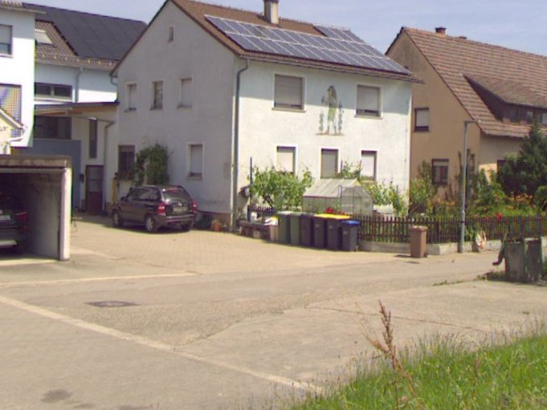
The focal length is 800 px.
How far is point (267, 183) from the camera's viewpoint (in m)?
30.2

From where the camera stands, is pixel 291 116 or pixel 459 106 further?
pixel 459 106

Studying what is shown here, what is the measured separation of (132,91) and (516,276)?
2252 cm

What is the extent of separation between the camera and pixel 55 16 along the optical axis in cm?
4211

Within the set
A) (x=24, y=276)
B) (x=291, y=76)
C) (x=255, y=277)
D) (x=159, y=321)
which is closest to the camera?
(x=159, y=321)

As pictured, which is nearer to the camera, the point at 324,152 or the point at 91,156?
the point at 324,152

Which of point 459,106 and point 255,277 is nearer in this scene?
point 255,277

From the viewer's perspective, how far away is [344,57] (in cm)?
3422

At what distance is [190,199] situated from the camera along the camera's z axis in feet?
98.1

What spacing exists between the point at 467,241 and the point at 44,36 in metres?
24.4

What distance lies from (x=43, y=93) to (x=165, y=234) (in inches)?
676

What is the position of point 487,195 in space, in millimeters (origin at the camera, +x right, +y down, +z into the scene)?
(9192, -421, 34404)

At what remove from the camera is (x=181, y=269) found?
19559mm

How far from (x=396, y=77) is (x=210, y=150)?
33.3 ft

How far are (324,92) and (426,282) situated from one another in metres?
17.0

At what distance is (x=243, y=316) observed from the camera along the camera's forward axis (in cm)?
1248

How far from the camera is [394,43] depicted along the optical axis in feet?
147

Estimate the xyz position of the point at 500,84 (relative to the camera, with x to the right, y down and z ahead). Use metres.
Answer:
(12.72, -6.51, 44.77)

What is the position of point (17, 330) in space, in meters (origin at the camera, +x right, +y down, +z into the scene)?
(-3.52, 1.66, 10.92)

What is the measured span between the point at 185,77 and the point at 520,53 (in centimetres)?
2733

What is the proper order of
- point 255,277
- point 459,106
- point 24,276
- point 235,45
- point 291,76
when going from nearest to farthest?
point 24,276 < point 255,277 < point 235,45 < point 291,76 < point 459,106

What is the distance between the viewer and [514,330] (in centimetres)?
1099

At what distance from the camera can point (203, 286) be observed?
16.2m
